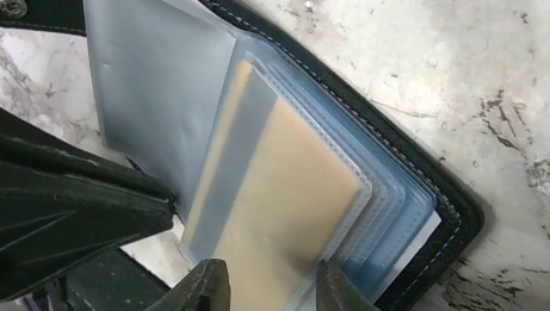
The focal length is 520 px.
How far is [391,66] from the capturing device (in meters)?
0.13

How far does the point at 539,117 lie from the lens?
0.11m

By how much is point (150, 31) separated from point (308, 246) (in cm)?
9.0

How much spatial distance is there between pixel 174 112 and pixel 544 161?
0.12 meters

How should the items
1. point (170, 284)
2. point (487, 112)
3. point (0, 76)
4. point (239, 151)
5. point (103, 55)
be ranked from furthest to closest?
point (0, 76) > point (170, 284) > point (103, 55) > point (239, 151) > point (487, 112)

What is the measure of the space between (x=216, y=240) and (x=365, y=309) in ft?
0.31

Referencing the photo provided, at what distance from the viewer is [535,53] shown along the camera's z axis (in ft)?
0.34

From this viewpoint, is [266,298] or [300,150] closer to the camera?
[300,150]

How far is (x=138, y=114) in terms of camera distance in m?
0.20

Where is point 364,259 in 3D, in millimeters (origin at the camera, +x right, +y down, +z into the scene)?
(24, 28, 136)

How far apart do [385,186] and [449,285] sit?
3.3 cm

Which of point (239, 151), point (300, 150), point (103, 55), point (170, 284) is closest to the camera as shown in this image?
point (300, 150)

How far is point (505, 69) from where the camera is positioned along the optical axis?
108 mm

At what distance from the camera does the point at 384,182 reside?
0.12 meters

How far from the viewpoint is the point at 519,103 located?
0.11 meters

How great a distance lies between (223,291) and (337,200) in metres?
0.04

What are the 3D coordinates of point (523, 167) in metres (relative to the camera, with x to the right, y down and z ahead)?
(0.054, 0.003, 0.110)

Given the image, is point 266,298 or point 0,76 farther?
point 0,76

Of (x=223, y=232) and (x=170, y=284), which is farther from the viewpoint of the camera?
(x=170, y=284)

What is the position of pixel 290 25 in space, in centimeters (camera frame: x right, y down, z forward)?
(0.5, -3.6, 15.1)

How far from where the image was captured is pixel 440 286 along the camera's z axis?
134 millimetres

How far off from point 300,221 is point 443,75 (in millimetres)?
57

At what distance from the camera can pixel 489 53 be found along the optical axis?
0.362 ft
